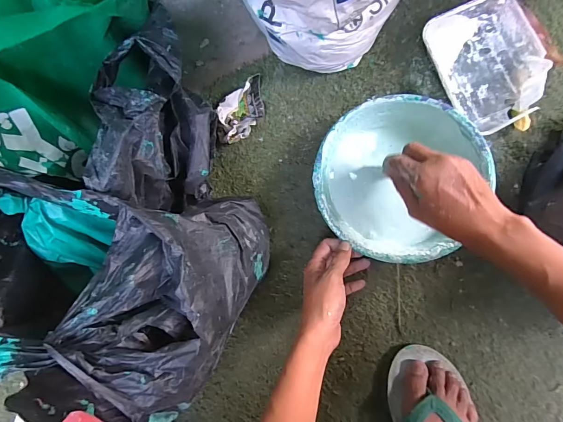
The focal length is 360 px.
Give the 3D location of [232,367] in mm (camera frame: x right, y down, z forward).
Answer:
(-70, 221, 500)

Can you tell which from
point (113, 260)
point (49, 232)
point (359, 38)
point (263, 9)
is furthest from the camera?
point (359, 38)

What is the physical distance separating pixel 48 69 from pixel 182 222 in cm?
21.7

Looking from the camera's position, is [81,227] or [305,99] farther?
[305,99]

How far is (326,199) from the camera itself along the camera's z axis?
0.453m

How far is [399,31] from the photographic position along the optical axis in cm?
51.1

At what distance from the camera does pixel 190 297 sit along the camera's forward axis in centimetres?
28.9

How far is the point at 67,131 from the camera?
34.3cm

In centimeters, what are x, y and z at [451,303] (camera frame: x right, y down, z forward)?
(22.5, 12.3, 48.7)

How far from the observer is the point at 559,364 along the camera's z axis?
0.468 metres

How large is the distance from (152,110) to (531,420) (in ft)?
1.894

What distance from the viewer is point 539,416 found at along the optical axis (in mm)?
469

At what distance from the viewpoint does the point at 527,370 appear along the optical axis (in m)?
0.470

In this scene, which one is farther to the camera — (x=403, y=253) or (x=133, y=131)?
(x=403, y=253)

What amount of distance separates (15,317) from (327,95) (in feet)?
1.554

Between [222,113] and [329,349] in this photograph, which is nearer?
[329,349]

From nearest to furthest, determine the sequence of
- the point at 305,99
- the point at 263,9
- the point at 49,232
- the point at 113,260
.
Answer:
the point at 113,260, the point at 49,232, the point at 263,9, the point at 305,99

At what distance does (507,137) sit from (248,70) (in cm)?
36.6

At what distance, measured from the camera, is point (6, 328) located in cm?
35.3

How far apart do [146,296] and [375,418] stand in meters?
0.368

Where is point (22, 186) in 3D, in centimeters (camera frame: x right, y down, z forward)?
(-23.6, -2.3, 31.1)

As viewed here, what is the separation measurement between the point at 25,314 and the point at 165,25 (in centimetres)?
35.4

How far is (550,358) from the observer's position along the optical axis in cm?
46.9
